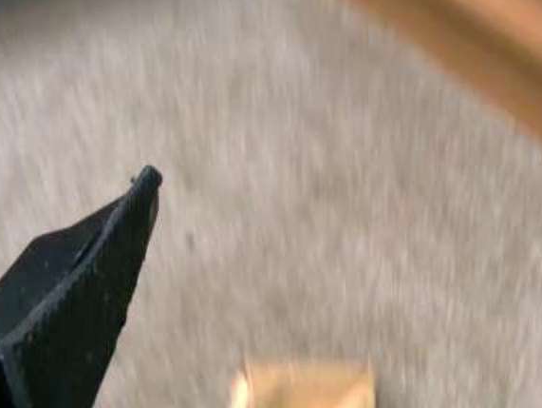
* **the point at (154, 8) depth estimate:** 17.4in
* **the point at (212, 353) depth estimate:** 9.7in
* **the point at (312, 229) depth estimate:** 11.7in
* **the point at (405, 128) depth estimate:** 14.2in
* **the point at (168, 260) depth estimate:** 11.0in
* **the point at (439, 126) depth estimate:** 14.3in
